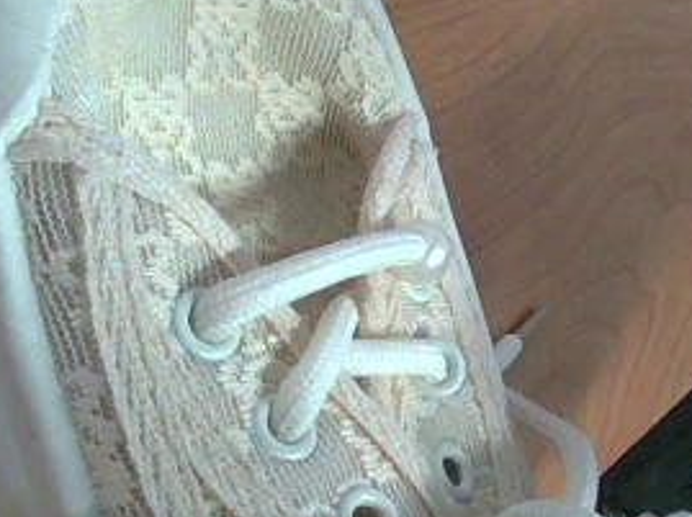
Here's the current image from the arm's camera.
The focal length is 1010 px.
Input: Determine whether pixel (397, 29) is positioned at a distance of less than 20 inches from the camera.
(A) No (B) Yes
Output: (B) Yes
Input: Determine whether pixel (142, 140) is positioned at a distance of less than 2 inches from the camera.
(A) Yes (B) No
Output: (B) No
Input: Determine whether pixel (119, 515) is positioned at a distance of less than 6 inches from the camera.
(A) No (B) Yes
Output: (B) Yes
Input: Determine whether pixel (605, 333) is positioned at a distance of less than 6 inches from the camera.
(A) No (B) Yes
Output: (A) No
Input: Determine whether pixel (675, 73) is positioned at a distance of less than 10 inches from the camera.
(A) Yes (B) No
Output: (B) No
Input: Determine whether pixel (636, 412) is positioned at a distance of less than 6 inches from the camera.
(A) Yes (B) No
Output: (B) No
